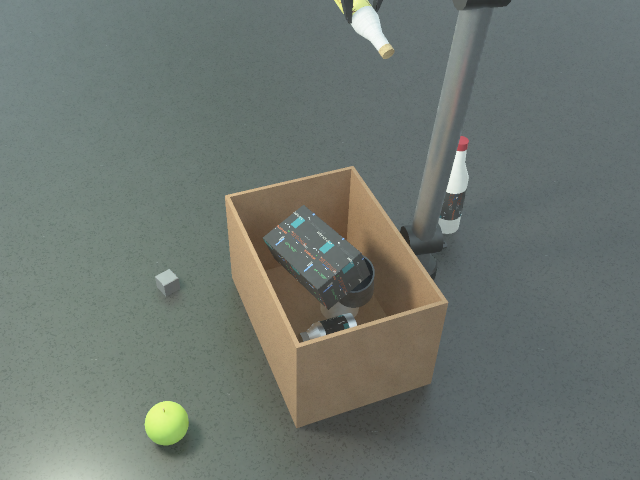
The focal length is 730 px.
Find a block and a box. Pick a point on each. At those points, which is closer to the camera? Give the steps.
Block: pixel (167, 282), depth ≈ 143.7 cm
Box: pixel (317, 256), depth ≈ 123.3 cm
Comparison: 123.3 < 143.7
Closer: box
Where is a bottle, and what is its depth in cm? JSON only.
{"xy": [455, 191], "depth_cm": 152.4}
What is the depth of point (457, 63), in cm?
110.4
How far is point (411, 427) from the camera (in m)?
1.25
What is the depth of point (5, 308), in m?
1.42
